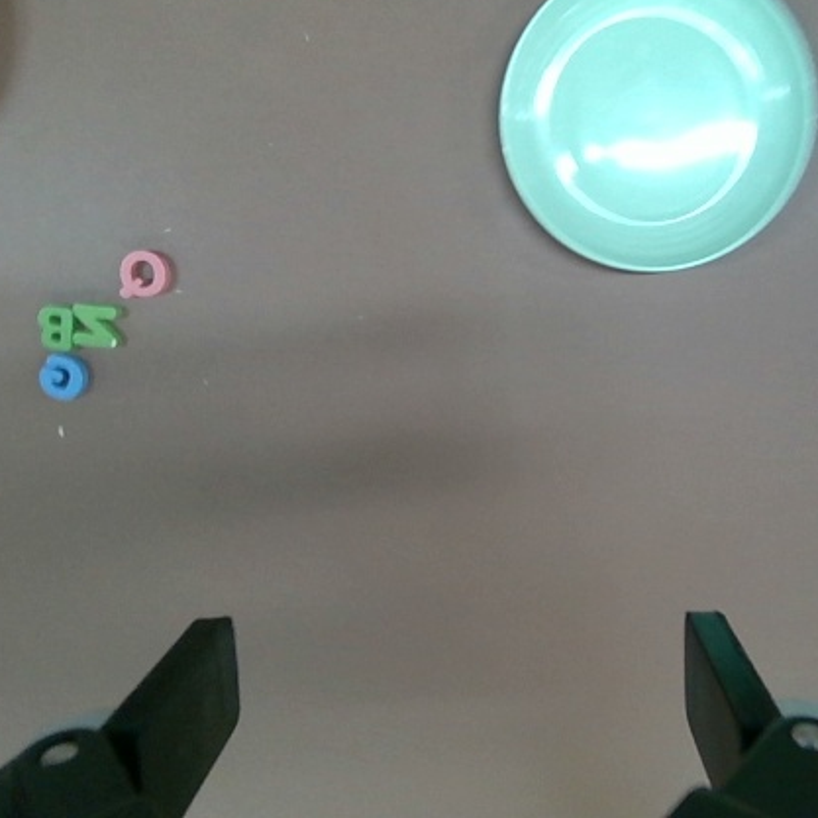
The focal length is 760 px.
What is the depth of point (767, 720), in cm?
11.3
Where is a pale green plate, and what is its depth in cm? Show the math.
Position in the image: (660, 106)
Endpoints: (501, 109), (817, 109)
Size in the image = 817 − 501 = 316 px
Actual size ≈ 19.9 cm
Depth = focal length × actual size ÷ size in the image = 760 × 19.9 ÷ 316 = 47.9 cm
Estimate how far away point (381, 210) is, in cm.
51.8
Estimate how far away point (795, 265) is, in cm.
51.2
